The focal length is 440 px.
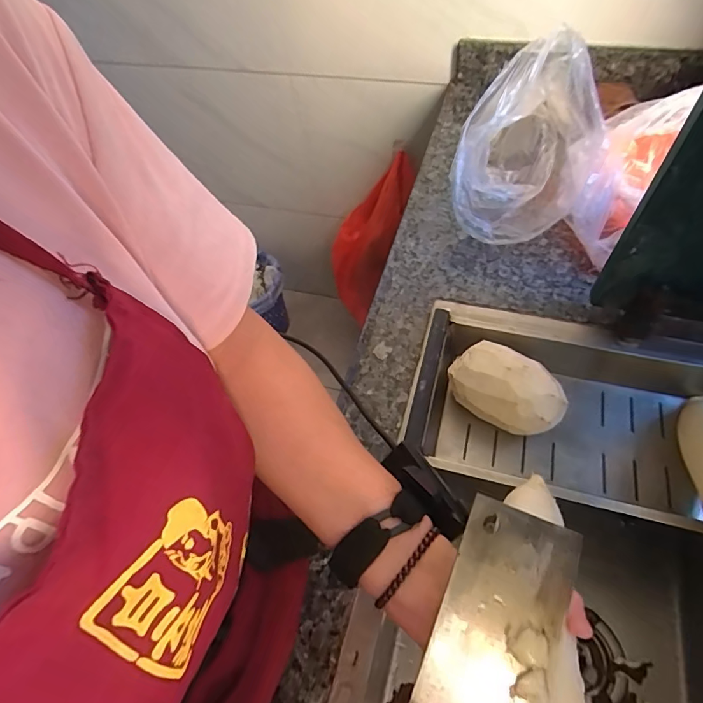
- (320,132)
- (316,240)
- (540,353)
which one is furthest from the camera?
(316,240)

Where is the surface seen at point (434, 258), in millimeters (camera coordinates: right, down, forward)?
(119, -132, 608)

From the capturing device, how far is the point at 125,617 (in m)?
0.175

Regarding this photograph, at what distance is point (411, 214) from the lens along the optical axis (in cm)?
65.2

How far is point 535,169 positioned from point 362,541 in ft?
1.920

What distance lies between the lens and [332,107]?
96.5 centimetres

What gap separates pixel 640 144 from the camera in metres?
0.577

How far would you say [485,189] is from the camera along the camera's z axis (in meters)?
0.604

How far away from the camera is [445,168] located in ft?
2.323

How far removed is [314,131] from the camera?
1.048 meters

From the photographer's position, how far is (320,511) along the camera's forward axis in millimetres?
282

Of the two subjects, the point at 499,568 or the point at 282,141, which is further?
the point at 282,141

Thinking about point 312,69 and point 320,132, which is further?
point 320,132

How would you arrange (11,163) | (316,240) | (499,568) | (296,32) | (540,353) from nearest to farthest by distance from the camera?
(11,163) < (499,568) < (540,353) < (296,32) < (316,240)

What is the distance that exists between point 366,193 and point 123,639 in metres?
1.119

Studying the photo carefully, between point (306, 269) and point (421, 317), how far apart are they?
0.994 meters

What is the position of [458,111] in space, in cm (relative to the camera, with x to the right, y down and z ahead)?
(19.9, -44.7, 78.3)

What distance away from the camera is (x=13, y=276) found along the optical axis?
15.0 cm

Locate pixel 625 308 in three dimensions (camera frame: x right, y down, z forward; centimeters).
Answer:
(32.1, -5.1, 49.3)

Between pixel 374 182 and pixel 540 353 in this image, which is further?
pixel 374 182

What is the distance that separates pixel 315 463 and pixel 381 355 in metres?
0.267

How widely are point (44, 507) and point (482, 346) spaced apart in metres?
0.438

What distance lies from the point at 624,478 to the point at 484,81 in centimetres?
72.5
